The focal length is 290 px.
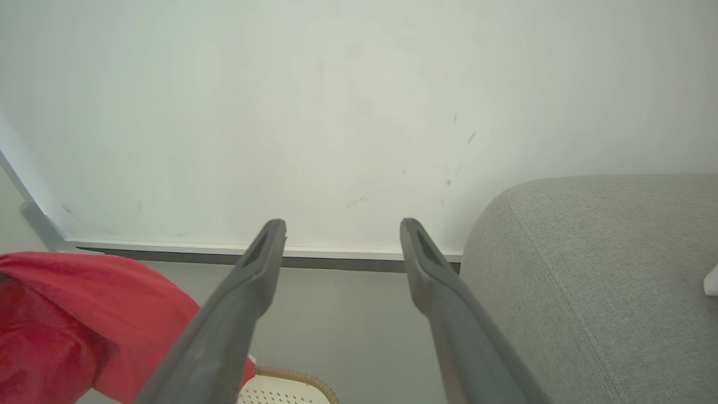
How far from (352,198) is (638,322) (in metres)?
0.491

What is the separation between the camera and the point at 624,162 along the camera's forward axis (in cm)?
51.4

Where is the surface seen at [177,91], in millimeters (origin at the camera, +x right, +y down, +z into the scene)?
(-357, -217, 571)

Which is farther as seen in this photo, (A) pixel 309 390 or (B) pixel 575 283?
(A) pixel 309 390

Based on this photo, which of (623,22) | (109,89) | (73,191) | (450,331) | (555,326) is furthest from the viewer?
(73,191)

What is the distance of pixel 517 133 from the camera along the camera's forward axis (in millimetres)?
519

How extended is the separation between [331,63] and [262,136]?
0.199m

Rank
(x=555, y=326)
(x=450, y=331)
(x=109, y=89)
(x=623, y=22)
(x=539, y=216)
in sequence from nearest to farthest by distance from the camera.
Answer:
(x=450, y=331)
(x=555, y=326)
(x=539, y=216)
(x=623, y=22)
(x=109, y=89)

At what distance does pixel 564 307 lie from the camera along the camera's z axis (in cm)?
25.4

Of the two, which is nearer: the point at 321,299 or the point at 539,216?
the point at 539,216

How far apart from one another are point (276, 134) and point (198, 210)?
0.315m

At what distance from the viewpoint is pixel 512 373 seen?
55 mm

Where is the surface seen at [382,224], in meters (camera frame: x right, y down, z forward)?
(0.053, 0.051, 0.657)

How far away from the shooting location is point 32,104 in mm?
630

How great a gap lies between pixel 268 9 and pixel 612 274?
0.575 m

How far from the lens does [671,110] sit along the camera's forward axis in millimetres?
462

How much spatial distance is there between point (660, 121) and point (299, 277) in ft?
2.546

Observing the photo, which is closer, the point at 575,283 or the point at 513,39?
the point at 575,283

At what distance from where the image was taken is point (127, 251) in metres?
0.819

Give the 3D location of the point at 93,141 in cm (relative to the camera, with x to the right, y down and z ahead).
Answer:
(-62.6, -14.3, 66.1)

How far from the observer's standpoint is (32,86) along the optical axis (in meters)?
0.607

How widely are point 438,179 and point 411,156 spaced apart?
0.243 ft

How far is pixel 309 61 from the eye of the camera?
51.0cm
